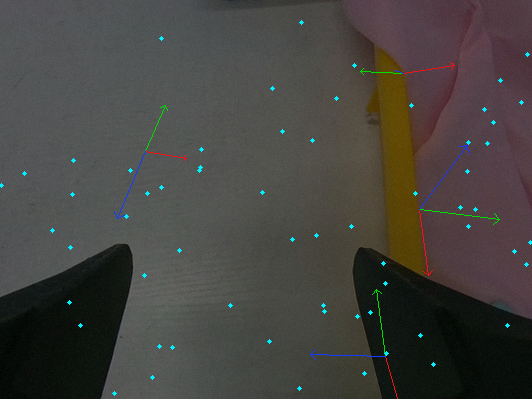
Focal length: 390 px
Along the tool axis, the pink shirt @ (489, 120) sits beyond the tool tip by 10 cm.
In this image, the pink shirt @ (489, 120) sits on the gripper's right.
